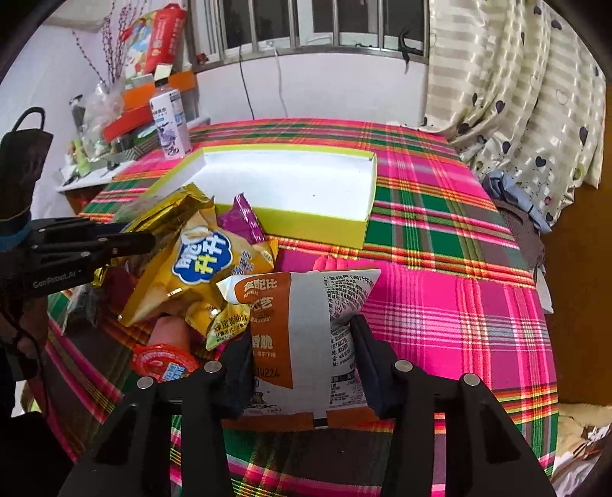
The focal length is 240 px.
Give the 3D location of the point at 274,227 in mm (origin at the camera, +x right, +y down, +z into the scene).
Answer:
(-29, -30, 215)

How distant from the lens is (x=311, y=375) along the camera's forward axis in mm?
86

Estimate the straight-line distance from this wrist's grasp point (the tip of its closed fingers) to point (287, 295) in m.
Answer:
0.039

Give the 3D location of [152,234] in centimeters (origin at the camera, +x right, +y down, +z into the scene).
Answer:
(-12.5, -2.0, 16.2)

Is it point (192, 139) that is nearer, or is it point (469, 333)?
point (469, 333)

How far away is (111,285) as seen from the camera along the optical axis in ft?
0.621

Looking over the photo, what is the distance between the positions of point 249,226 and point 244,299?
10.3 centimetres

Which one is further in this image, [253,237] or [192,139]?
[192,139]

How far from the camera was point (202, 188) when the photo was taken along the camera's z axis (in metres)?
0.298

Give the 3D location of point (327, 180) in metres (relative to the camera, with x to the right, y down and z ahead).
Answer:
(0.029, -0.101, 0.288)

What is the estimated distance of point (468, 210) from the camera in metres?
0.247

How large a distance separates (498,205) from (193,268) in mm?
728

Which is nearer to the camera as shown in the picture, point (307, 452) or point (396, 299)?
point (307, 452)

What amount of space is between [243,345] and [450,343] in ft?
0.471

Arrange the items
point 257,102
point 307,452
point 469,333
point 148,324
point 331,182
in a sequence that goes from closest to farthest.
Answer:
1. point 307,452
2. point 469,333
3. point 148,324
4. point 331,182
5. point 257,102

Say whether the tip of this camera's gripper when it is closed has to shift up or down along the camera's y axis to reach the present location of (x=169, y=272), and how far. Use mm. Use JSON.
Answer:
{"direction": "up", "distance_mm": 30}

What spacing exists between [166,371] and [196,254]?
0.078 meters

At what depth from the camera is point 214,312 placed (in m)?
0.133

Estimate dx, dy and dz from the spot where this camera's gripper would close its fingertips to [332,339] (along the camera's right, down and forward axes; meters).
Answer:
(0.010, -0.004, -0.036)

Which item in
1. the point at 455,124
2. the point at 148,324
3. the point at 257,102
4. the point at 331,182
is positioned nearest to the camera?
the point at 148,324

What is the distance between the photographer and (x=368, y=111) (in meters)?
0.636

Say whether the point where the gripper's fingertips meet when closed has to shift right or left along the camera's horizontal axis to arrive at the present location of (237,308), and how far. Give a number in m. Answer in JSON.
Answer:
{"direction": "left", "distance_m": 0.040}

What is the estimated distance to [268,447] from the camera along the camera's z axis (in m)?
0.105

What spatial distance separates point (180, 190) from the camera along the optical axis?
18.2 cm

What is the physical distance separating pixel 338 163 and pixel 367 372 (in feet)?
0.920

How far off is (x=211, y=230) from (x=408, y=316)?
0.486ft

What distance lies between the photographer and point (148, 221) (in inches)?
6.45
